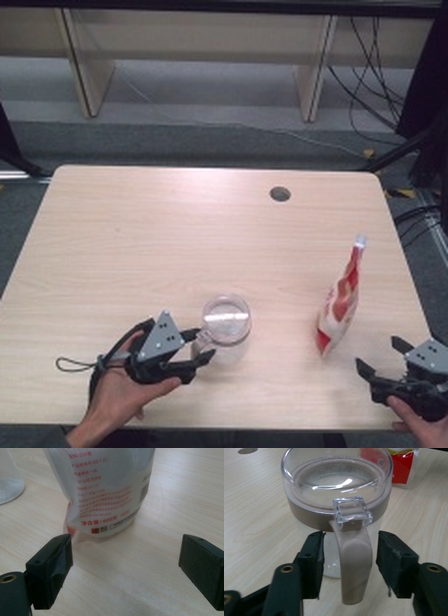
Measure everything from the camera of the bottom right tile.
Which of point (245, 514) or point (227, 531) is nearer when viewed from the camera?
point (227, 531)

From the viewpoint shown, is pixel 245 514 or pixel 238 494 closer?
pixel 245 514

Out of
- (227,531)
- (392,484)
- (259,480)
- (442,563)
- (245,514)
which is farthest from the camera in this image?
(259,480)

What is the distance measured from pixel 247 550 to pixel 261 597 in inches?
5.62

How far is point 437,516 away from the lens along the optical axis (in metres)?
0.21

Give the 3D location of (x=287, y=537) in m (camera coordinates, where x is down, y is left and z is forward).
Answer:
(0.007, 0.063, 0.198)

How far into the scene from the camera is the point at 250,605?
0.06 meters

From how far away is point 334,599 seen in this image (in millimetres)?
146

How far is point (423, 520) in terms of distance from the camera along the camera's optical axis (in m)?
0.21

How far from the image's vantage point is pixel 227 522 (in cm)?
21.9

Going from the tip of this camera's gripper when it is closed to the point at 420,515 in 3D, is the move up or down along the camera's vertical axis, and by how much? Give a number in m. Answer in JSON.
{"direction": "up", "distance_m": 0.031}

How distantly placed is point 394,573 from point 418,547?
12.4cm

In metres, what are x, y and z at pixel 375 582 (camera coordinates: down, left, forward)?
(0.051, -0.041, 0.155)

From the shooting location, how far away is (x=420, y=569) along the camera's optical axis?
66mm

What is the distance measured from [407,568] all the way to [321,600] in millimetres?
100

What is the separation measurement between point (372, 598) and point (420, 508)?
158 millimetres

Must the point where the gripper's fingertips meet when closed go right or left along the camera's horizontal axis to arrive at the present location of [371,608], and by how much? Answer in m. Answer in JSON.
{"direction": "right", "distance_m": 0.021}

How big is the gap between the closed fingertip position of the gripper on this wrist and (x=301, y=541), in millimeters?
97

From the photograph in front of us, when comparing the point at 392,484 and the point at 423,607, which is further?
the point at 392,484

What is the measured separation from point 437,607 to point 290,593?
5.0 centimetres

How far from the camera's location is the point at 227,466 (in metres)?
0.33

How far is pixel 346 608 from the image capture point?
14.0 centimetres

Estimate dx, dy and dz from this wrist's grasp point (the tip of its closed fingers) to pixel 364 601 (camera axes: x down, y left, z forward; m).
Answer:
(0.058, -0.016, 0.030)

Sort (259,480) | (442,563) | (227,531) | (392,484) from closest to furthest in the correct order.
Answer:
(442,563), (227,531), (392,484), (259,480)

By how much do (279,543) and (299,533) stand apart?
0.093ft

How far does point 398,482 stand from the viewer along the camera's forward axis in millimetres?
255

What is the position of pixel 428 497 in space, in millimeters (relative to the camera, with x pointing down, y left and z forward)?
(-55, -149, 240)
